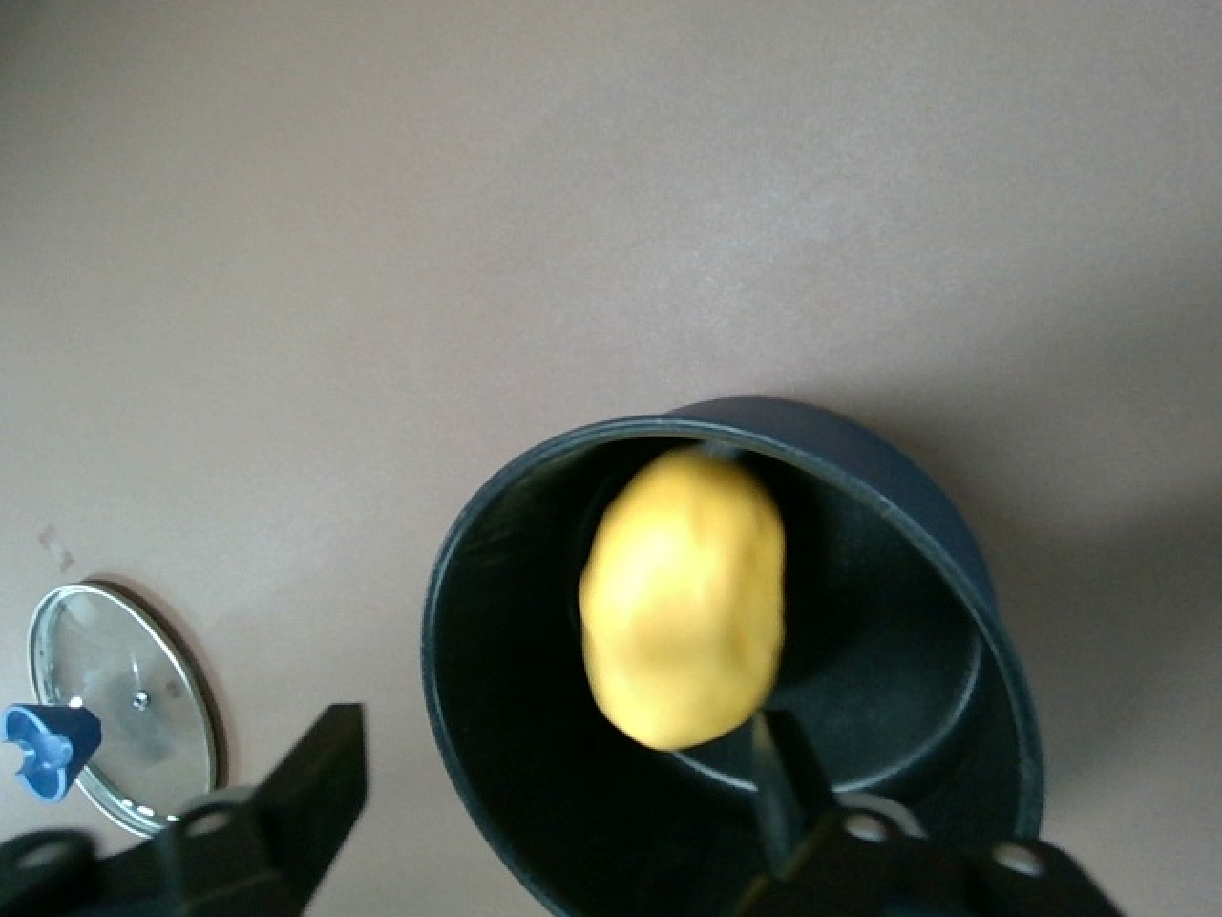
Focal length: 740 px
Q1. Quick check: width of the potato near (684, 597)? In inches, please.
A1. Approximately 2.3 inches.

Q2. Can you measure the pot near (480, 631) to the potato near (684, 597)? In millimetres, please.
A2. Around 80 millimetres, point to point.

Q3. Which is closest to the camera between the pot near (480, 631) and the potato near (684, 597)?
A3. The potato is closer.

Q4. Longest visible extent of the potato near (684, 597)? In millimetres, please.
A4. It's 85 millimetres long.

